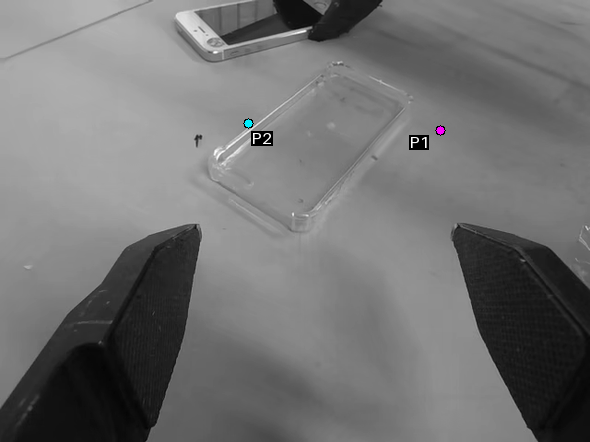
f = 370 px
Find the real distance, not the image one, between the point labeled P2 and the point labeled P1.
10.6 cm.
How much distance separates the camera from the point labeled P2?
19.2 cm.
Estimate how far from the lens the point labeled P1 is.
20.3 cm.
